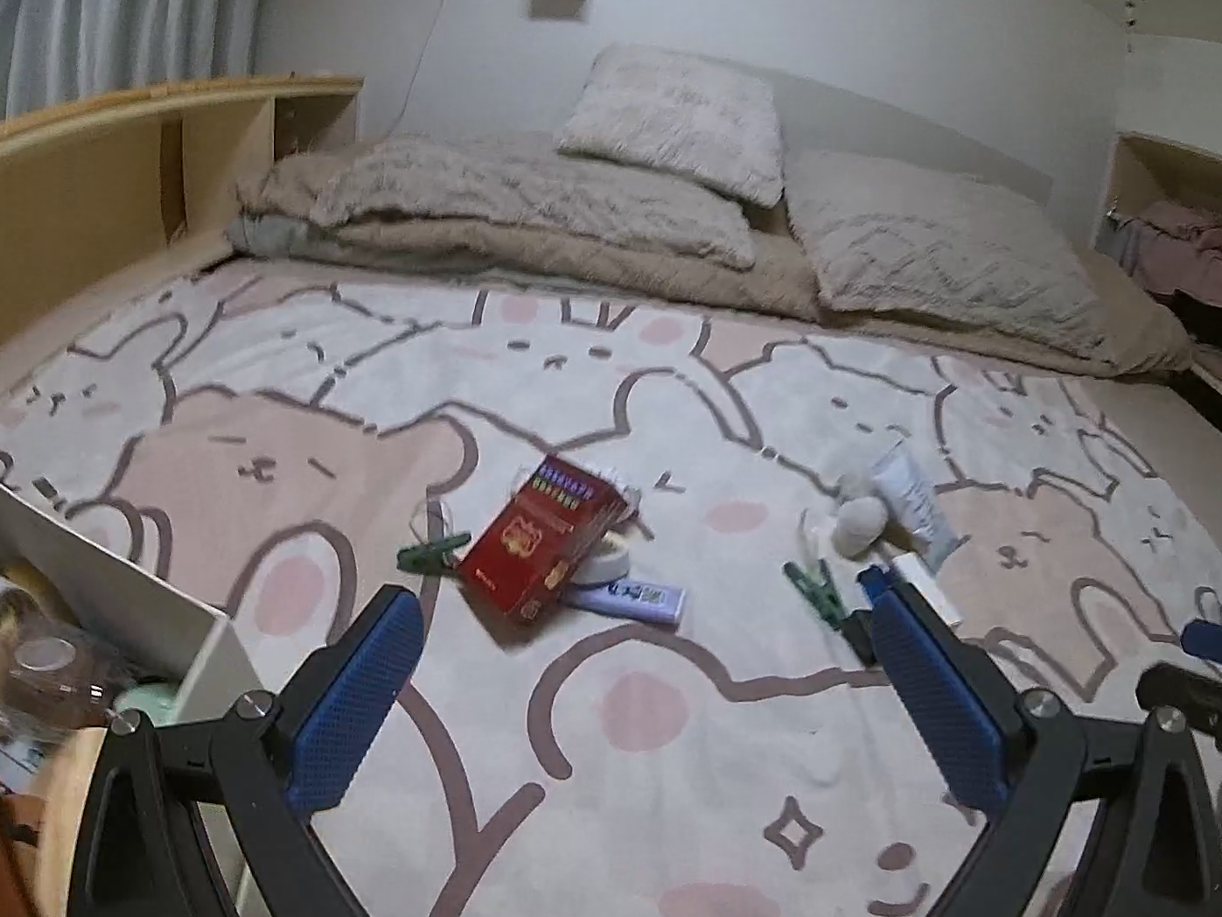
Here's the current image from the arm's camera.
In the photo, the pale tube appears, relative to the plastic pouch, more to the left.
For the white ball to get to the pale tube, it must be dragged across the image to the left.
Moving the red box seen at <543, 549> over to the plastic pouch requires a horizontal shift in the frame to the right.
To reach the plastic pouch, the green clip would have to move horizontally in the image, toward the right.
